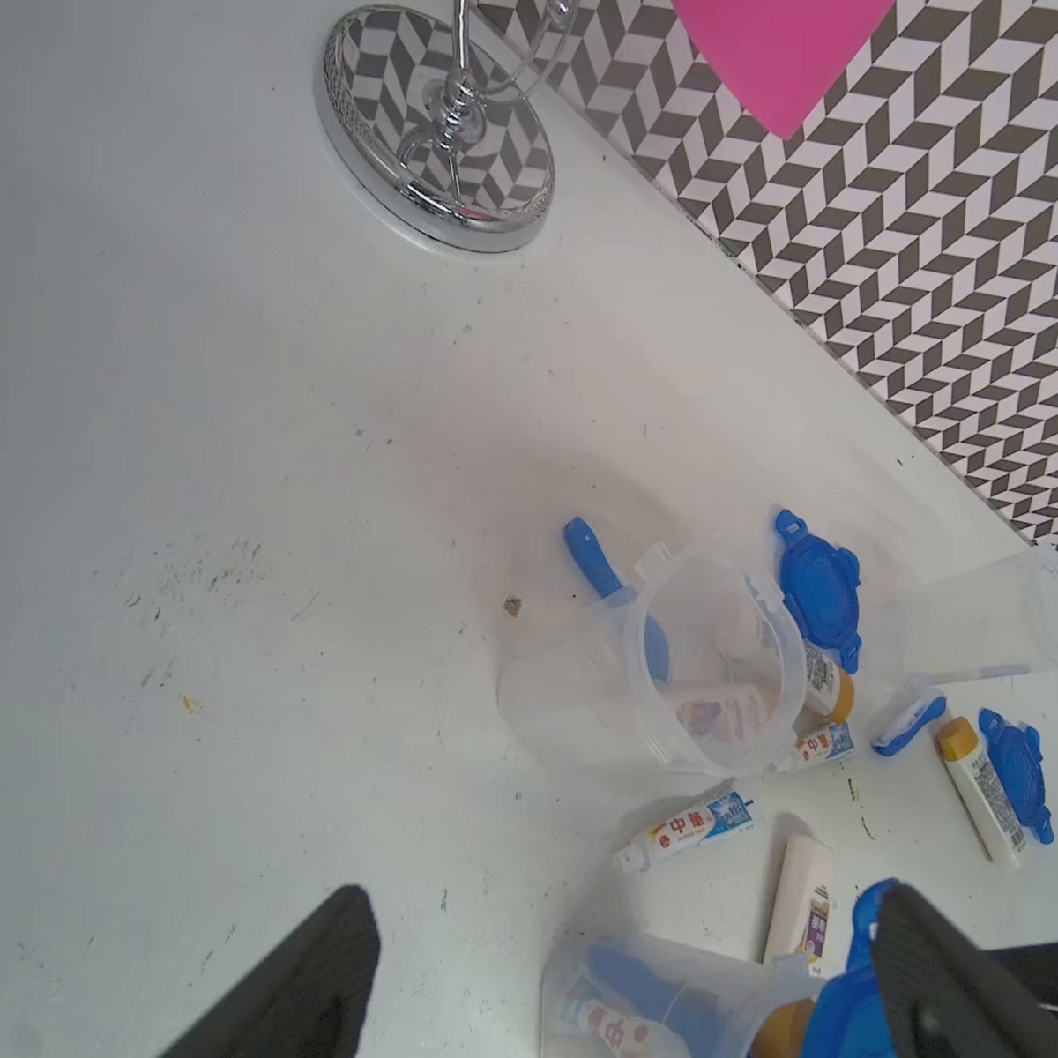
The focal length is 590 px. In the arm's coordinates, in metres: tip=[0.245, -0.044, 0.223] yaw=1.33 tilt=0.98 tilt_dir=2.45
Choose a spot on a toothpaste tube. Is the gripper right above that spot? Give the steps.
Toothpaste tube: at (687, 825)
Going straight down, the gripper lands at: (333, 848)
Gap right in the image ≈ 0.187 m
Gap up in the image ≈ 0.008 m
Image right, in the arm's axes = (cos(yaw), sin(yaw)) = (cos(1.33), sin(1.33)) = (0.238, 0.971)
Image up, in the arm's axes = (-sin(yaw), cos(yaw)) = (-0.971, 0.238)
Move = gap right · image right + gap up · image up = 0.187 · (0.238, 0.971) + 0.008 · (-0.971, 0.238) = (0.037, 0.183) m
Target = tip + move = (0.245, -0.044) + (0.037, 0.183) = (0.282, 0.139) m
Distance to move = √(0.037² + 0.183²) = 0.187 m
Lined up (within 0.02 m)? 0.187 ≥ 0.02, so no
